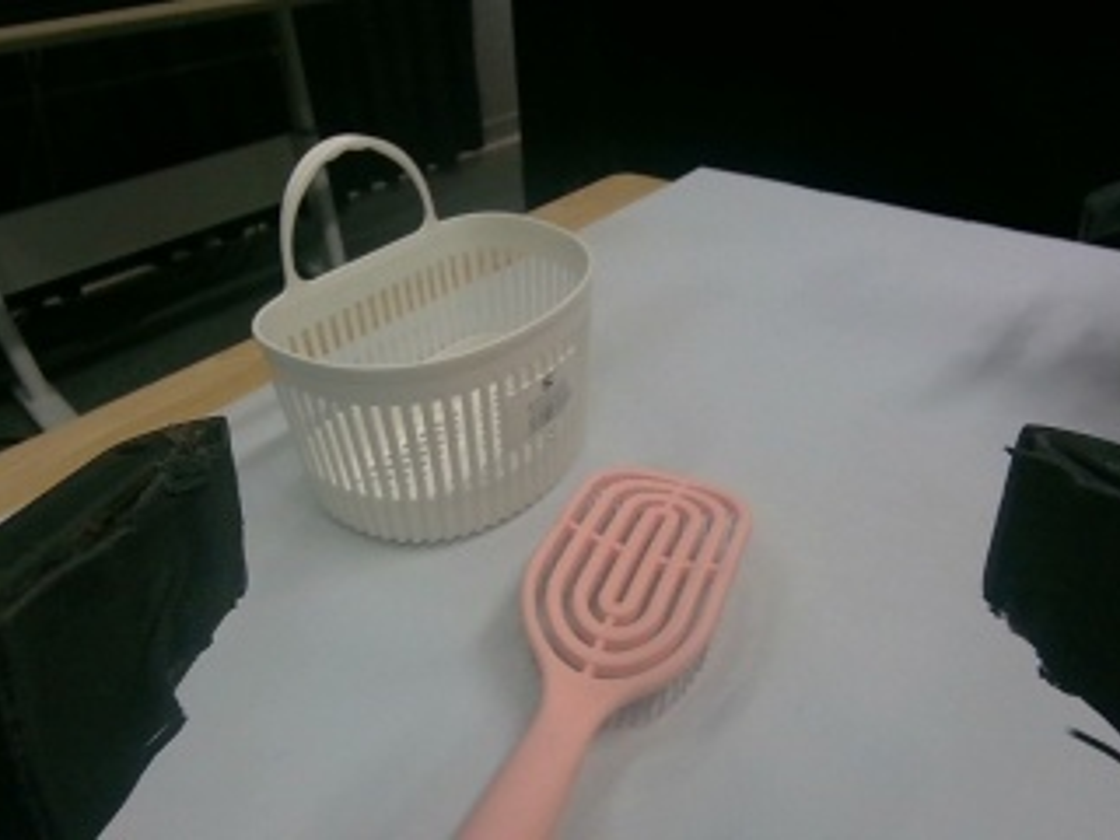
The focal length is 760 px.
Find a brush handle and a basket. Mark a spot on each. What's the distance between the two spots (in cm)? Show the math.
Brush handle: pixel (523, 799), depth ≈ 22.2 cm
Basket: pixel (456, 435), depth ≈ 31.1 cm
Offset in the image plane ≈ 10.9 cm
Depth offset = 31.1 − 22.2 = 8.9 cm
Total distance = √(offset in the image plane² + depth offset²) = √(10.9² + 8.9²) = 14.1 cm
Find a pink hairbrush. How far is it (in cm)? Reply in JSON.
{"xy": [631, 568], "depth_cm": 29.3}
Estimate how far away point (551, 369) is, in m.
0.329
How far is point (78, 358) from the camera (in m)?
1.846
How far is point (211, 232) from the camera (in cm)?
225.2
